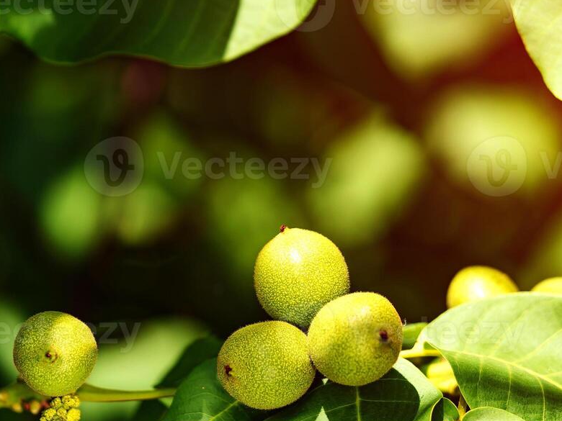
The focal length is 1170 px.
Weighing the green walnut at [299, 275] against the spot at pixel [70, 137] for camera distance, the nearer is the green walnut at [299, 275].
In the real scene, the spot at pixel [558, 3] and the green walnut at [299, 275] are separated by 14.1 centimeters, point to point.
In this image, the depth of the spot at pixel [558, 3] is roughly 44.0 centimeters.
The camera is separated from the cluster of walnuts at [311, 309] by 43.5 centimeters.
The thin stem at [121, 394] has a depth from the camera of 47.0 centimeters.
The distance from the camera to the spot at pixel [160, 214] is 57.2 centimeters.
